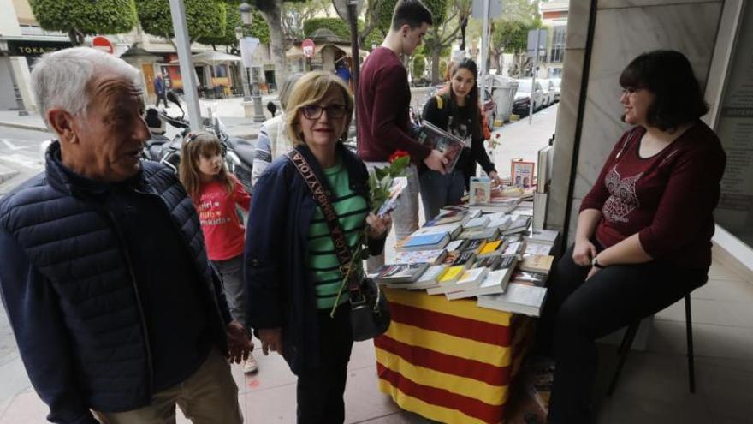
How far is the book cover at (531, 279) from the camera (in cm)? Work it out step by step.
Edge pixels: (512, 274), (546, 280)
Actual size ≈ 17.4 cm
Size in pixels = √((546 − 512)² + (280 − 274)²) = 35 px
Focal length ≈ 410 px
Depth = focal length × actual size / size in pixels = 410 × 17.4 / 35 = 203.8 cm
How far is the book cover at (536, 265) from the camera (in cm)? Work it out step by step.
Edge pixels: (521, 260), (552, 265)
Actual size ≈ 16.8 cm
Size in pixels = √((552 − 521)² + (265 − 260)²) = 31 px
Depth = focal length × actual size / size in pixels = 410 × 16.8 / 31 = 222.2 cm
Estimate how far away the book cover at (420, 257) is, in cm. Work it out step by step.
Edge pixels: (394, 258), (445, 256)
Actual size ≈ 29.0 cm
Size in pixels = √((445 − 394)² + (258 − 256)²) = 51 px
Depth = focal length × actual size / size in pixels = 410 × 29.0 / 51 = 233.1 cm
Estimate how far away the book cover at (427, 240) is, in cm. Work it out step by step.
Edge pixels: (400, 243), (450, 239)
Actual size ≈ 30.3 cm
Size in pixels = √((450 − 400)² + (243 − 239)²) = 50 px
Depth = focal length × actual size / size in pixels = 410 × 30.3 / 50 = 248.5 cm
